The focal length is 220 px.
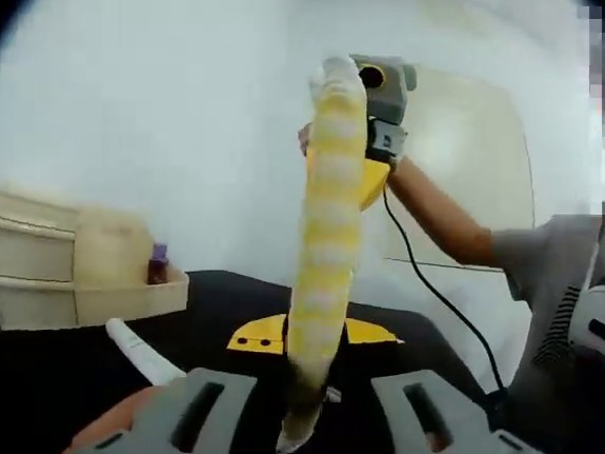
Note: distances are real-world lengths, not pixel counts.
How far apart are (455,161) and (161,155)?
2.781ft

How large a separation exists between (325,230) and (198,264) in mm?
692

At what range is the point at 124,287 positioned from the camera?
0.22 meters

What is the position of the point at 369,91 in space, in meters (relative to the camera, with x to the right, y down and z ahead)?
(0.062, -0.125, 0.172)

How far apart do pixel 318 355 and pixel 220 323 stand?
319 mm

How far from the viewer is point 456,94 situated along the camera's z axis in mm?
564

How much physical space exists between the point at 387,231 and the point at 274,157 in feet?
1.50

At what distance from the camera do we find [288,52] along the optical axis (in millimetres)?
796

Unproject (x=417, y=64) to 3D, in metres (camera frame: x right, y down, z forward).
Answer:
(0.451, -0.634, 0.615)

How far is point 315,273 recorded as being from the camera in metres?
0.07

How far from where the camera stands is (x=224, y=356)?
0.24 meters

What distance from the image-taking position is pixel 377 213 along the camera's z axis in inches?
25.11

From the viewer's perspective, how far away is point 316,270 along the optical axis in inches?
2.69

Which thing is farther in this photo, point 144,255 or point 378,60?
point 144,255

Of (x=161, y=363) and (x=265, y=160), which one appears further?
(x=265, y=160)

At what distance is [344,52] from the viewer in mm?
713

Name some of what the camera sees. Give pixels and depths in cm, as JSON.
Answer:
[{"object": "yellow marker", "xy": [267, 333], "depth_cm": 8.8}, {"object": "long yellow-and-white striped cloth", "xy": [328, 238], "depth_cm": 6.7}, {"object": "white tube", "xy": [141, 349], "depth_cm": 16.1}, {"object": "purple bottle", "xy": [158, 264], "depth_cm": 31.3}]

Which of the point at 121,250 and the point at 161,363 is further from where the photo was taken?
the point at 121,250
